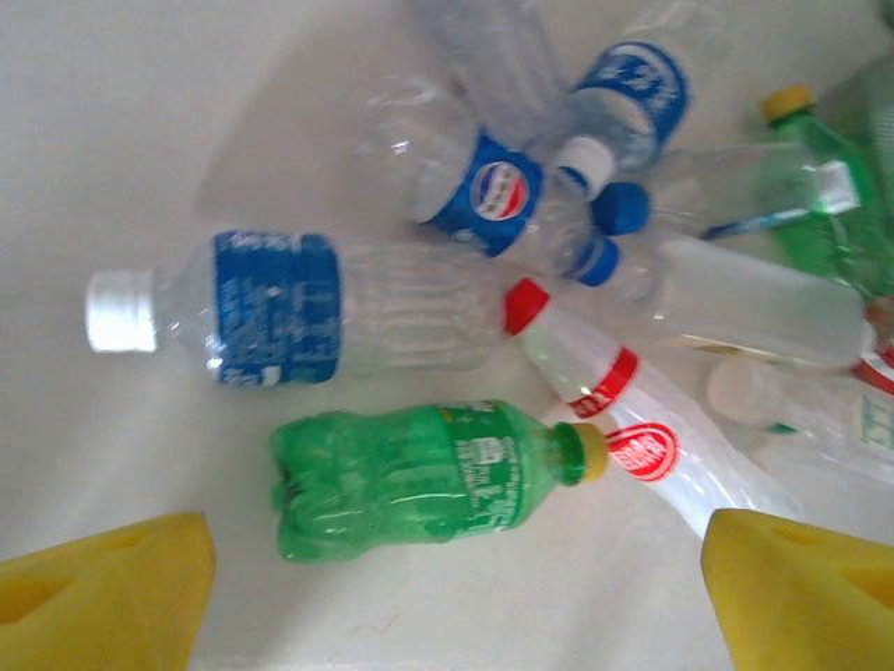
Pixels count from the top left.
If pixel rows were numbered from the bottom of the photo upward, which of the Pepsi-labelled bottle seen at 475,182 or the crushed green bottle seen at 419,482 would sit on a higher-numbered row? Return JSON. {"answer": "the Pepsi-labelled bottle"}
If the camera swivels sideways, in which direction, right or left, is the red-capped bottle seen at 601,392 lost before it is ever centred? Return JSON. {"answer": "left"}
